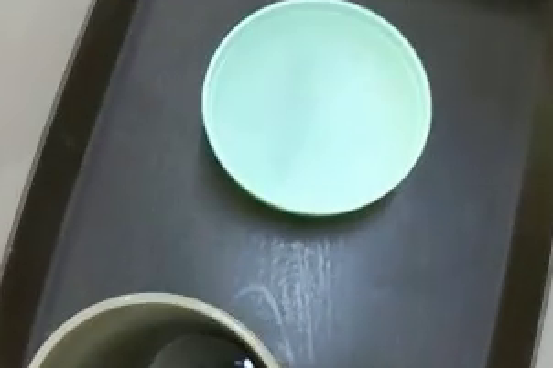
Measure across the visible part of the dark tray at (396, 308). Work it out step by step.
True size ~ 28.3 cm
Opposite edges: (29, 183), (541, 308)
Apparent size = sqrt((541 - 29)**2 + (308 - 183)**2) = 527 px
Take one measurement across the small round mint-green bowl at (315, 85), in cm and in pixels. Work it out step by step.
True size ~ 11.3 cm
Opposite edges: (237, 26), (396, 185)
Apparent size = sqrt((396 - 237)**2 + (185 - 26)**2) = 225 px
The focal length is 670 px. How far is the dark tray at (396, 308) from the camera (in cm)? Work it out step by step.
Depth = focal length * true size / apparent size = 670 * 28.3 / 527 = 36.0 cm
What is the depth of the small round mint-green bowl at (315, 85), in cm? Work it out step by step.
Depth = focal length * true size / apparent size = 670 * 11.3 / 225 = 33.6 cm
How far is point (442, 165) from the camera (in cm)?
37.6
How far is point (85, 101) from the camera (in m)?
0.362
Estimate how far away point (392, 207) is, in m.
0.369
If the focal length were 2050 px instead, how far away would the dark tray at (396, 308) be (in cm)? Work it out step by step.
Depth = focal length * true size / apparent size = 2050 * 28.3 / 527 = 110.1 cm
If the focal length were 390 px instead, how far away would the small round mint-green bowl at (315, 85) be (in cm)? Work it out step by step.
Depth = focal length * true size / apparent size = 390 * 11.3 / 225 = 19.6 cm
